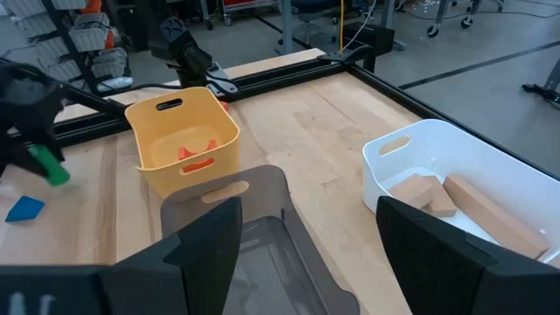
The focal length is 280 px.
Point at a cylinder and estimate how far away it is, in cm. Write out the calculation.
Pixel: (48, 167)
Endpoints: (38, 144), (62, 184)
Size in pixels = √((62 − 38)² + (184 − 144)²) = 47 px
True size ≈ 6.4 cm
Depth = focal length × true size ÷ size in pixels = 280 × 6.4 ÷ 47 = 38.1 cm
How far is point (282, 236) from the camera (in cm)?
34.9
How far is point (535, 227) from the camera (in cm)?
30.4
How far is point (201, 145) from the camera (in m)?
0.49
